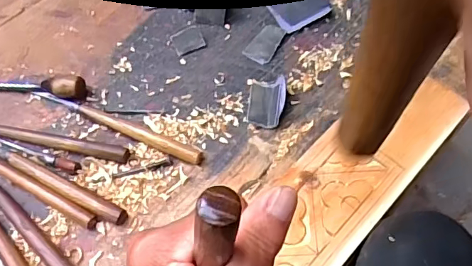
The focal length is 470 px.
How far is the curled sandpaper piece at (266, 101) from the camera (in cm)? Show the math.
Opposite edges: (267, 82), (267, 129)
Actual span ≈ 5.5 cm
Span in pixels = 129 − 82 = 47 px
Depth = focal length × actual span / span in pixels = 470 × 5.5 / 47 = 55.0 cm
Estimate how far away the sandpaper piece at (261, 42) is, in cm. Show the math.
Opposite edges: (278, 26), (253, 60)
Actual span ≈ 5.4 cm
Span in pixels = √((278 − 253)² + (60 − 26)²) = 42 px
Depth = focal length × actual span / span in pixels = 470 × 5.4 / 42 = 60.4 cm
